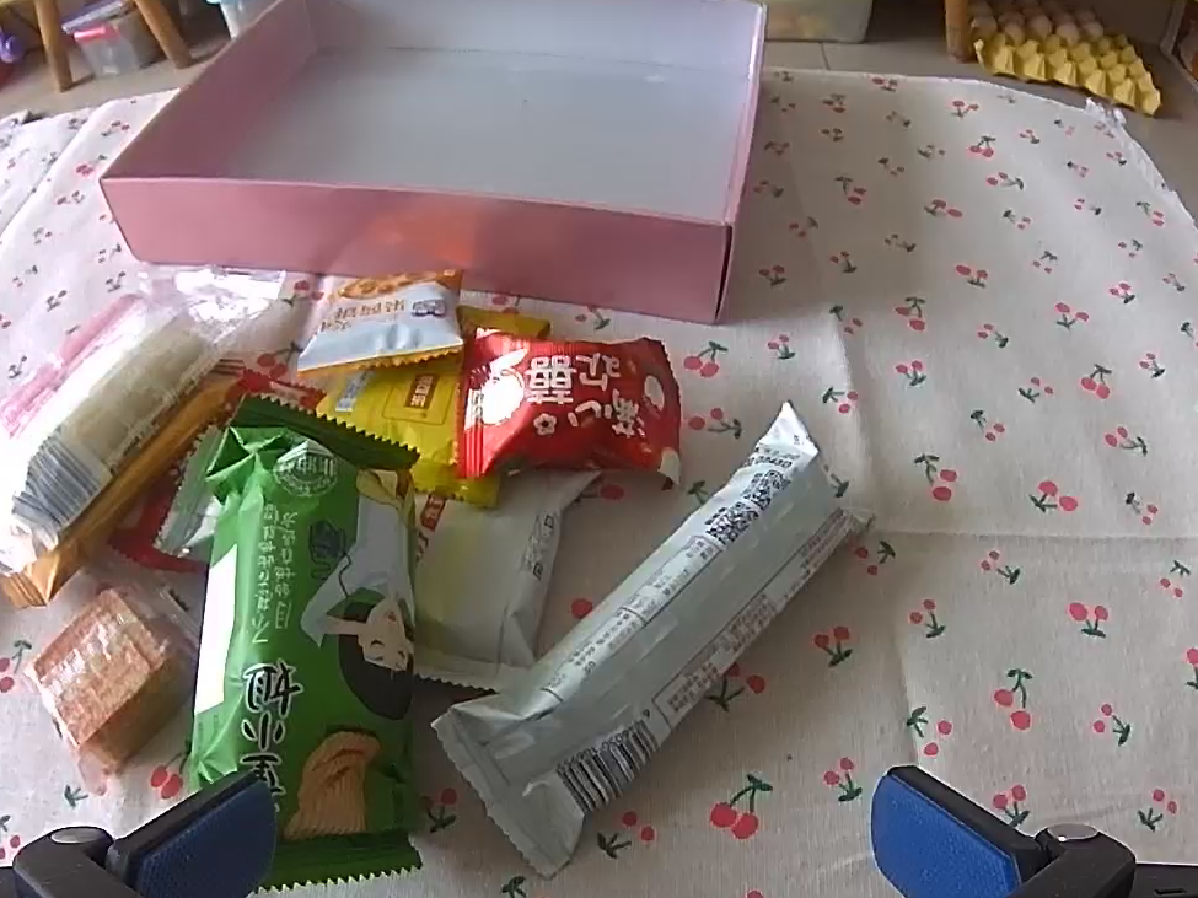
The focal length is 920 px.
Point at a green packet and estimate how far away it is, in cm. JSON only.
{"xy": [310, 600], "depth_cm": 19.7}
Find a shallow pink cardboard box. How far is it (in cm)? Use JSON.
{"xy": [542, 139], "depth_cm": 38.3}
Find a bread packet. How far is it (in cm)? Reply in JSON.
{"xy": [377, 317], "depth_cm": 27.2}
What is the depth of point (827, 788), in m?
0.23
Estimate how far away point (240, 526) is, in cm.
20.6
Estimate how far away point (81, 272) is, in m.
0.35
